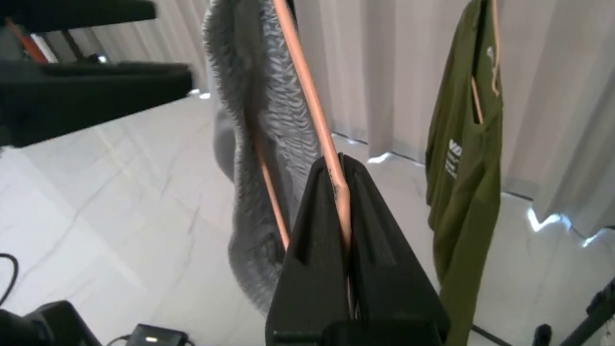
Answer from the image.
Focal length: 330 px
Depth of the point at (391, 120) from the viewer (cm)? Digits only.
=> 168
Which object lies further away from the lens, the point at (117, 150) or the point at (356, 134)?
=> point at (117, 150)
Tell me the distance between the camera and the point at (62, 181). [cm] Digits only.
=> 213
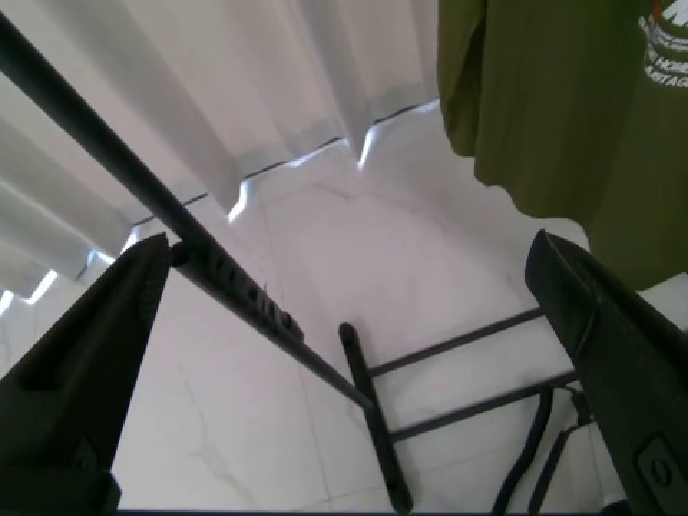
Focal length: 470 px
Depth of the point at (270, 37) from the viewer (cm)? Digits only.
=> 105
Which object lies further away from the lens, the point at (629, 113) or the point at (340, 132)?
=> point at (340, 132)
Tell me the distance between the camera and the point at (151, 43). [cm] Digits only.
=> 98
